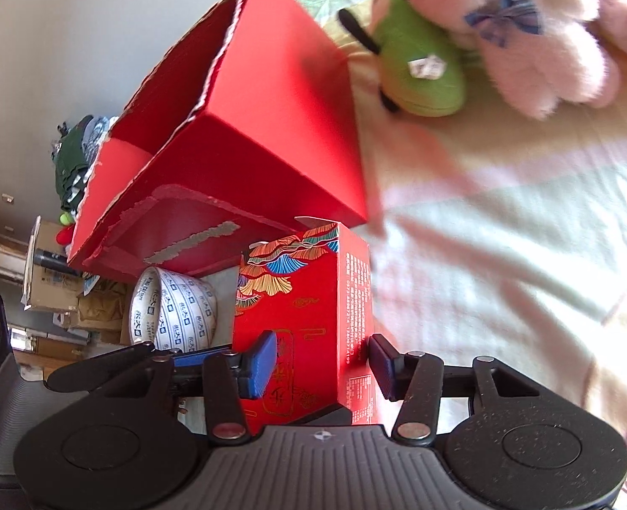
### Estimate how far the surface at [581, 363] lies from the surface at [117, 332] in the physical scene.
151.8 centimetres.

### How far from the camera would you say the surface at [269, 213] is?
18.7 centimetres.

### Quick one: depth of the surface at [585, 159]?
11.8 centimetres.

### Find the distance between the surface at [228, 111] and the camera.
11.7 centimetres.

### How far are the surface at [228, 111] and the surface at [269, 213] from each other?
7.8 centimetres.

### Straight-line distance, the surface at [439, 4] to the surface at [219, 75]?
11.3 centimetres.

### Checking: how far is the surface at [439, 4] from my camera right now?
11.0 centimetres.

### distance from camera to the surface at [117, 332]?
119.2 centimetres.

